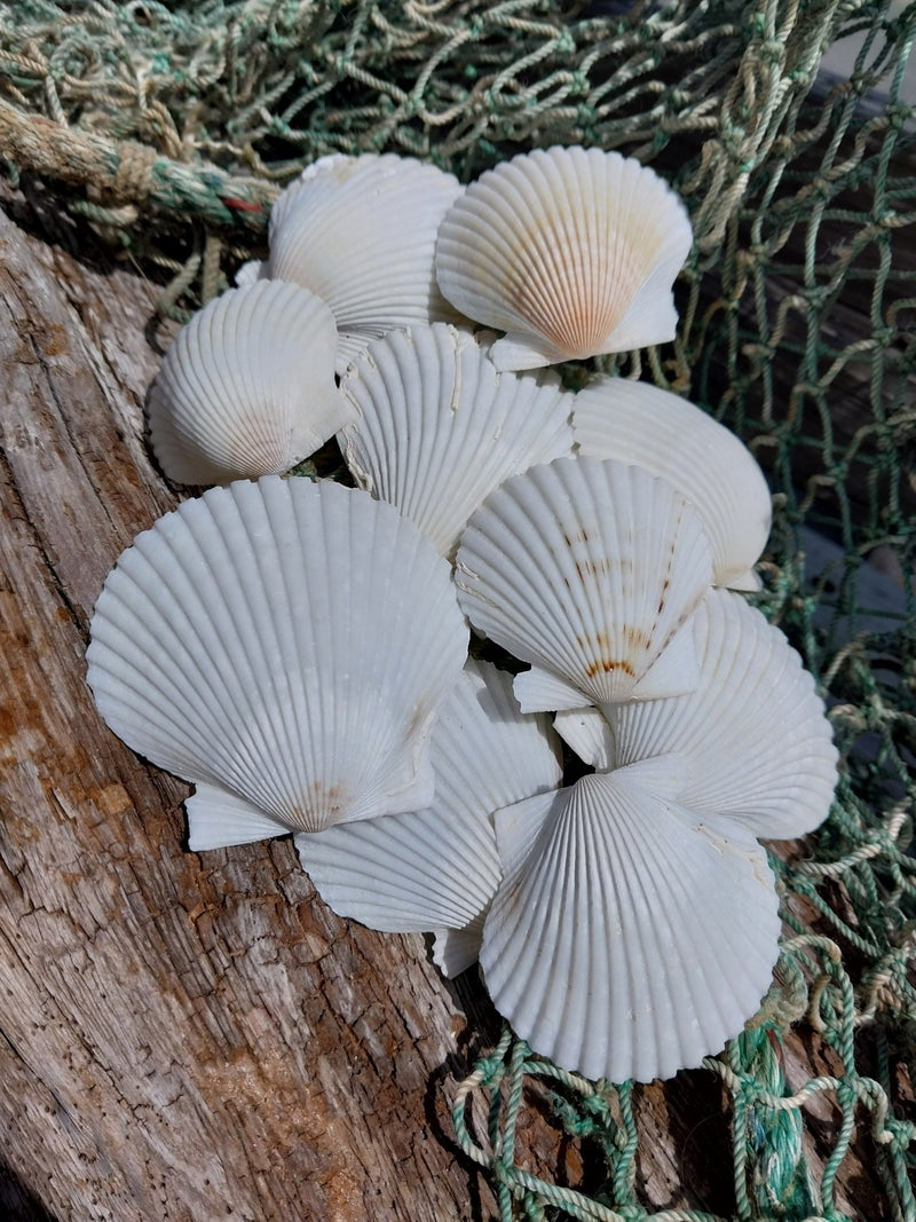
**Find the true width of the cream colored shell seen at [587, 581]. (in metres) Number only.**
0.05

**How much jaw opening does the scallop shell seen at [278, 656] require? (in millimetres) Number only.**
73

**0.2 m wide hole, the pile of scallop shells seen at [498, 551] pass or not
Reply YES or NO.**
YES

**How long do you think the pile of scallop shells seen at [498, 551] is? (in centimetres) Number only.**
20

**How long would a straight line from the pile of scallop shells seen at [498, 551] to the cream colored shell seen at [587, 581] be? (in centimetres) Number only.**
2

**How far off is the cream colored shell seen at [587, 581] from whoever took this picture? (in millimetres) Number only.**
243

